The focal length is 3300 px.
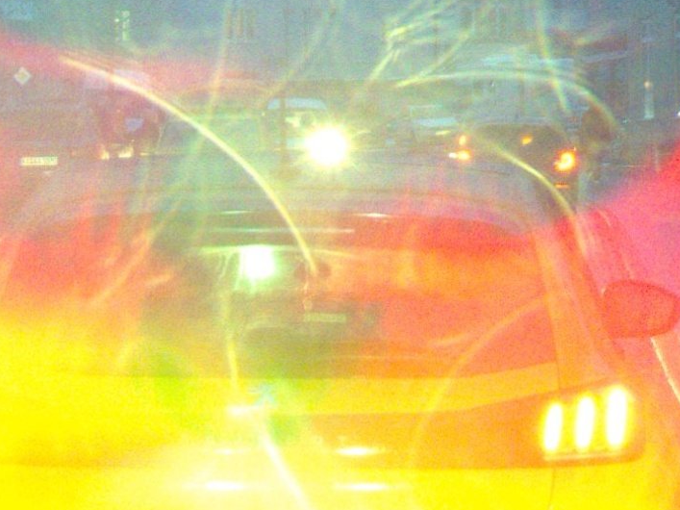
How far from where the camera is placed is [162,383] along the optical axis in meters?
6.14

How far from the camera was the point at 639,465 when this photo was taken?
6269 millimetres

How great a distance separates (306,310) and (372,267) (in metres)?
0.20

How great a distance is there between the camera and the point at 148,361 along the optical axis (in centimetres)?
616

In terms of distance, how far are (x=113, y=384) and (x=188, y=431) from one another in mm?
164

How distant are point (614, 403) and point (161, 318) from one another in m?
0.89

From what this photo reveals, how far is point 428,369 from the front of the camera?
610 centimetres

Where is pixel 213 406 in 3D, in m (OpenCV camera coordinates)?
(-0.23, 0.28, 6.08)

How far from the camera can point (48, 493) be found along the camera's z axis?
20.2 ft

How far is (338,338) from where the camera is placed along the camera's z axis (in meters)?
6.12

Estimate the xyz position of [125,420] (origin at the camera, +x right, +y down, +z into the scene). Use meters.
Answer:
(-0.40, 0.31, 6.12)

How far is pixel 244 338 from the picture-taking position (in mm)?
6201

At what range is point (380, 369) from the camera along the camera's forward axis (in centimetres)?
610

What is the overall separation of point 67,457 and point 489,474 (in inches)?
30.8

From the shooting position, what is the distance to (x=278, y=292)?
6417mm

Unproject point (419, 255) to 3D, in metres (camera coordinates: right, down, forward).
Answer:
(0.15, 0.00, 6.25)

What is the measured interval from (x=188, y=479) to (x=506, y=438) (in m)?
0.59

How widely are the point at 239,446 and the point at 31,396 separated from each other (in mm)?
447
